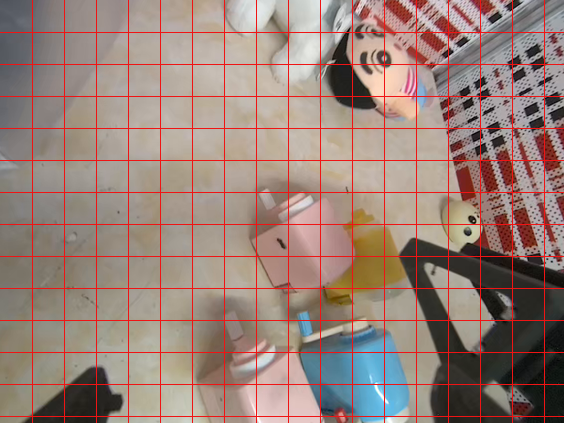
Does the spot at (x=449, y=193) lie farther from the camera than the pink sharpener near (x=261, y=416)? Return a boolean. True
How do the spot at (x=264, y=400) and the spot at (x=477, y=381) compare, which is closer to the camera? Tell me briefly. Going with the spot at (x=477, y=381).
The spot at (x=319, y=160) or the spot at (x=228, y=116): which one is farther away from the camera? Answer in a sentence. I'd go with the spot at (x=319, y=160).
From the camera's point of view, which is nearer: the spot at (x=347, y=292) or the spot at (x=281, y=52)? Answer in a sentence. That's the spot at (x=347, y=292).
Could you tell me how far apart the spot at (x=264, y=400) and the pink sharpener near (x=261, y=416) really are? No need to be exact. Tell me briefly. Around 9 millimeters.
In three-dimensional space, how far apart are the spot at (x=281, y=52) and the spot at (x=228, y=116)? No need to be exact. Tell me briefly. approx 126 millimeters
